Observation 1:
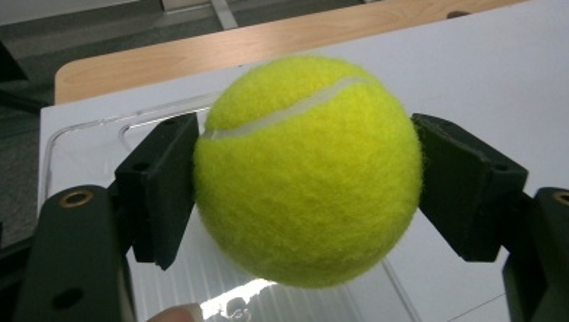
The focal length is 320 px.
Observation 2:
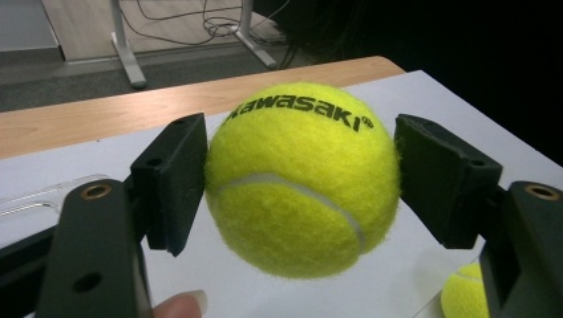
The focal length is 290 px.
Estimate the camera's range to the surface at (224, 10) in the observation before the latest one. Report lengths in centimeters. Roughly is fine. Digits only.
160

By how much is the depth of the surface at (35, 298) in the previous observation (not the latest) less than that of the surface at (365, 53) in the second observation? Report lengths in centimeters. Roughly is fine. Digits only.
153

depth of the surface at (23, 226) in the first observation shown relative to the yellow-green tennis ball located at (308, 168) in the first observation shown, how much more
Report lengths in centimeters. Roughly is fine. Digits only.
82

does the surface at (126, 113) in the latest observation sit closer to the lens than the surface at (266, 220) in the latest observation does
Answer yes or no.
no

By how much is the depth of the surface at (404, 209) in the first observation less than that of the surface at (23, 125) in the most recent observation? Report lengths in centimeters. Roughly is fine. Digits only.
26

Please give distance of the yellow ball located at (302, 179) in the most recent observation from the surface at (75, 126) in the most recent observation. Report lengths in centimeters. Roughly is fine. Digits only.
37

